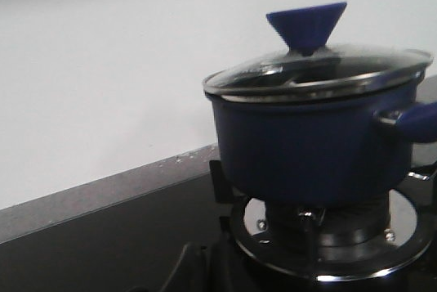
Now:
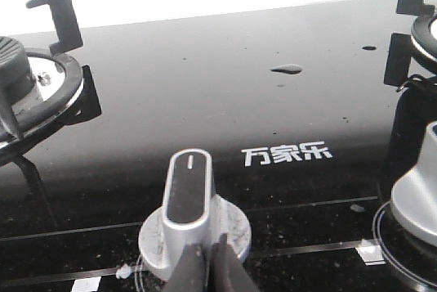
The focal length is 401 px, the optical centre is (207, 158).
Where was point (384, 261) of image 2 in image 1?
out of view
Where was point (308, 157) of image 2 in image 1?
out of view
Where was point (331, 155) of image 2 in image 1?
out of view
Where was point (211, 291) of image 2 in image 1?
on the gripper
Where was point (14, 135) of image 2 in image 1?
out of view
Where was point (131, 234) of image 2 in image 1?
out of view
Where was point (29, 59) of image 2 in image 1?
out of view
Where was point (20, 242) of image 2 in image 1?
out of view
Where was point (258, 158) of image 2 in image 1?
out of view
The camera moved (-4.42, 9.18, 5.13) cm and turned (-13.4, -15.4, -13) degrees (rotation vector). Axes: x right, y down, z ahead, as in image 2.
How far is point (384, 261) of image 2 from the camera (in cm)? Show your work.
Match in image 1: out of view, so can't triangulate
Estimated depth: about 15.8 cm
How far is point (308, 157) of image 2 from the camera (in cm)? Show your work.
Match in image 1: out of view, so can't triangulate
Estimated depth: about 21.8 cm
